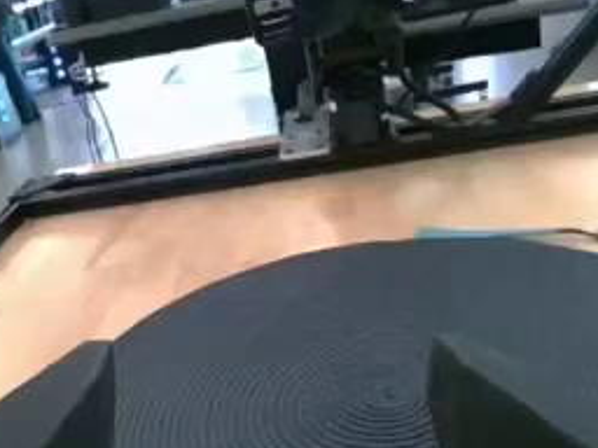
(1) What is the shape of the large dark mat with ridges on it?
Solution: Round
(2) Taking depth into account, what's the distance between the spot at pixel (494, 236) and the point at (286, 218) in centimeters? Leave out the unit.
Solution: 18.4
(3) Please compare the point at (505, 250) and the point at (592, 435) and say which is nearer to the camera.
Solution: point at (592, 435)
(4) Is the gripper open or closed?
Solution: The gripper is open.
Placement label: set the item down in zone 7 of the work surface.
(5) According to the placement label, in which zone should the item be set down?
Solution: The item should be set down in zone 7.
(6) Find which of the spot at pixel (494, 236) and the point at (391, 365) lies farther from the camera.
Solution: spot at pixel (494, 236)
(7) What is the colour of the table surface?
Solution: Light tan
